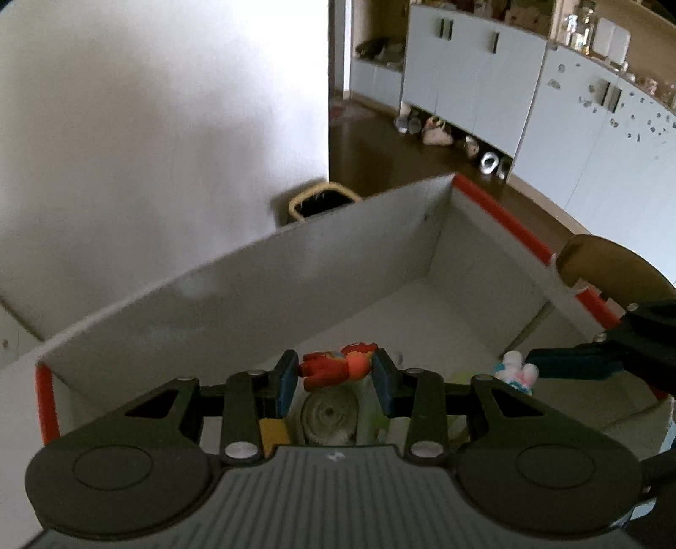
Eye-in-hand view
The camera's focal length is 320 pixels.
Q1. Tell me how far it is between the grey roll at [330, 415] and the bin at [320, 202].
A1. 1032 mm

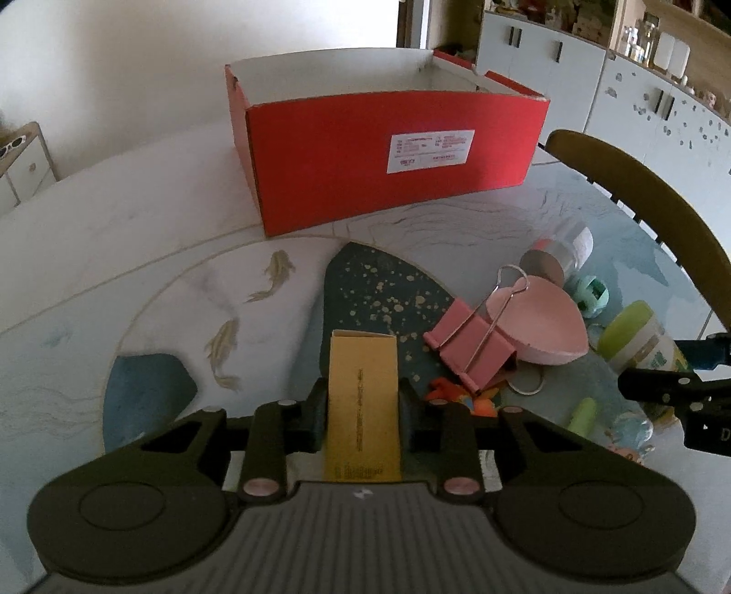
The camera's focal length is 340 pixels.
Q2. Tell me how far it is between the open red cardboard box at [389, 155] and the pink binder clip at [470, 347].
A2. 149 mm

